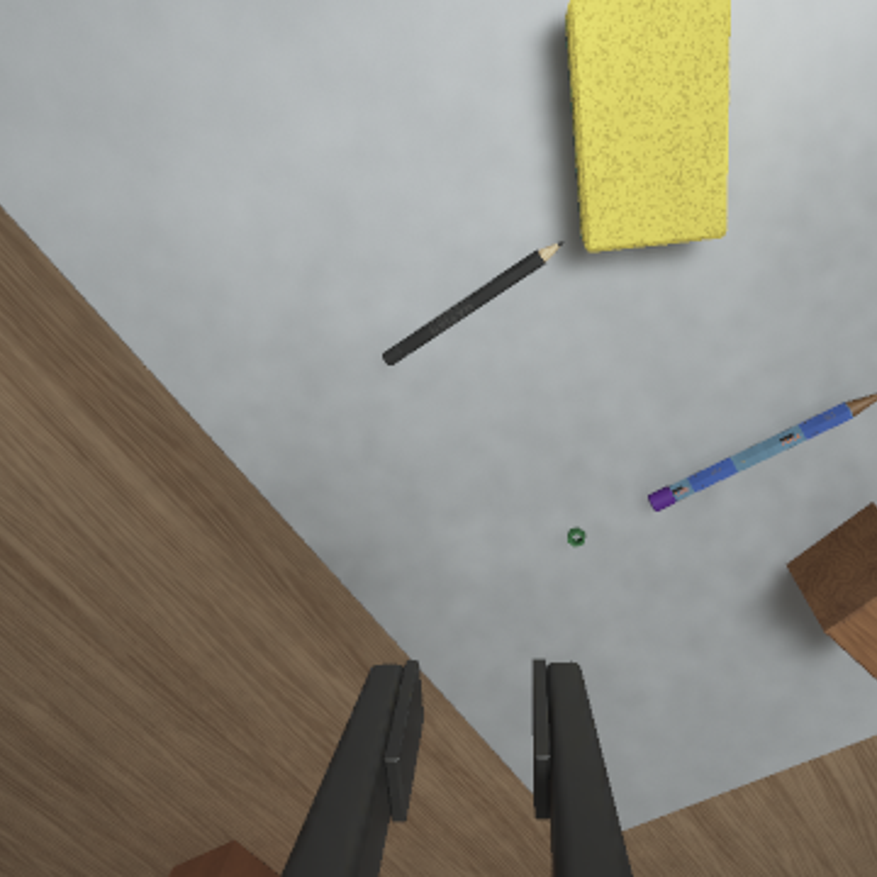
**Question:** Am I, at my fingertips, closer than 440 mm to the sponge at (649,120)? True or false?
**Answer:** true

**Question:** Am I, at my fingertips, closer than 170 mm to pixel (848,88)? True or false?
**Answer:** false

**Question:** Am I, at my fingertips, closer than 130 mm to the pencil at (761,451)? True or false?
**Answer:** false

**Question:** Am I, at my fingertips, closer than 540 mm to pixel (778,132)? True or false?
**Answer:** true

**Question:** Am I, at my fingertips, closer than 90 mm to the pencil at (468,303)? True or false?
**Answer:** false

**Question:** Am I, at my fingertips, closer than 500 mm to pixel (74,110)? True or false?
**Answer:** true

